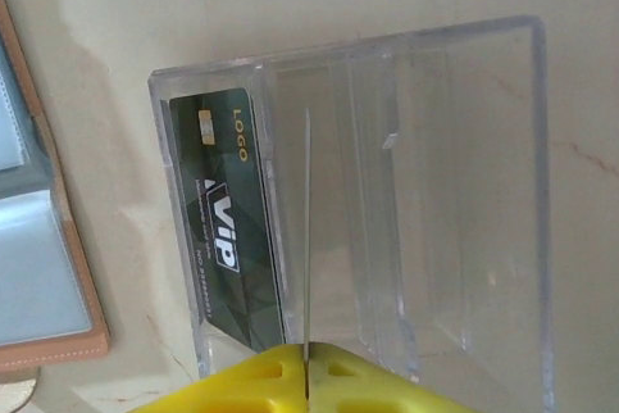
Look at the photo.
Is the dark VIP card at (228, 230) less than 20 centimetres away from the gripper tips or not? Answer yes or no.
Yes

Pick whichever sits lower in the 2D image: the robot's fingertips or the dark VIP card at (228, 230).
The robot's fingertips

